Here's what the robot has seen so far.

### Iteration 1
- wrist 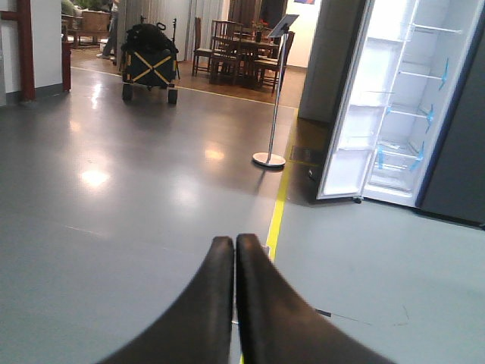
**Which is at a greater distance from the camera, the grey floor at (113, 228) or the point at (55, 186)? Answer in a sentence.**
Of the grey floor at (113, 228) and the point at (55, 186), the more distant from the viewpoint is the point at (55, 186).


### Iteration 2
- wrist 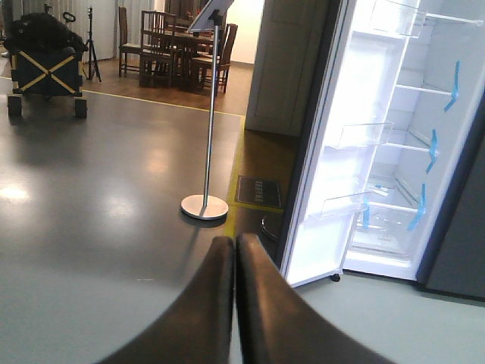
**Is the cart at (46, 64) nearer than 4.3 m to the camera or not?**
yes

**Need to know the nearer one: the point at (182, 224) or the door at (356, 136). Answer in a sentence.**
Looking at the point at (182, 224) and the door at (356, 136), what sits nearer the lens is the door at (356, 136).

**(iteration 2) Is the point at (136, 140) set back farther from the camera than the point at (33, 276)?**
yes

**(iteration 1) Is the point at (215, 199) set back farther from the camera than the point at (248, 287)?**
yes

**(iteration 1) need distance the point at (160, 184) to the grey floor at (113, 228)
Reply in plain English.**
Straight-line distance, the point at (160, 184) to the grey floor at (113, 228): 0.58 m.

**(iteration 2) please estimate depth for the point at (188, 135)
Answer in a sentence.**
From the lens, the point at (188, 135) is about 3.46 m away.

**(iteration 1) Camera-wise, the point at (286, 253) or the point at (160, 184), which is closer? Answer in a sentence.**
Of the point at (286, 253) and the point at (160, 184), the camera is closer to the point at (286, 253).

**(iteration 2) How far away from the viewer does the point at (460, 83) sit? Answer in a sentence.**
The range from the camera to the point at (460, 83) is 1.55 m.

